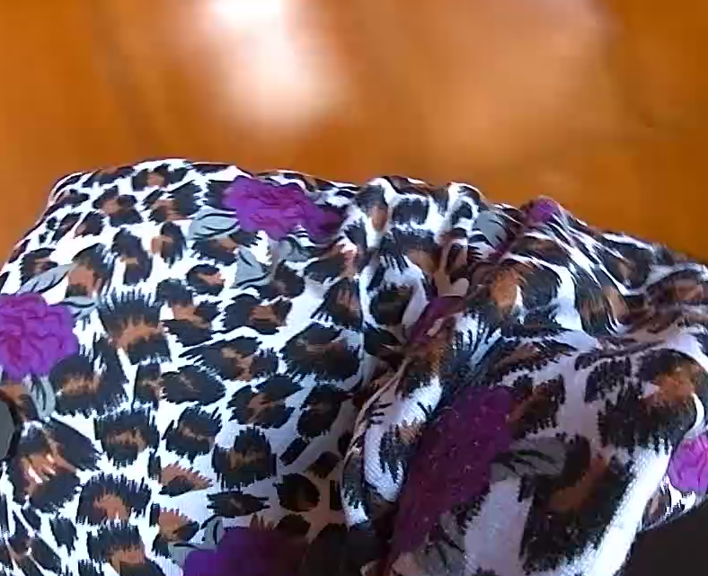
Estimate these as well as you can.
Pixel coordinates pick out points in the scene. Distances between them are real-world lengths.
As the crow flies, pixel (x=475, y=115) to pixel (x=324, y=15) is 262 millimeters.
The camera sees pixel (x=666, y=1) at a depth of 720 millimeters.
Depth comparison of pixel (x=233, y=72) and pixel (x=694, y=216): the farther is pixel (x=694, y=216).
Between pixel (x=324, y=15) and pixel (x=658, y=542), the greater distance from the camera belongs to pixel (x=324, y=15).
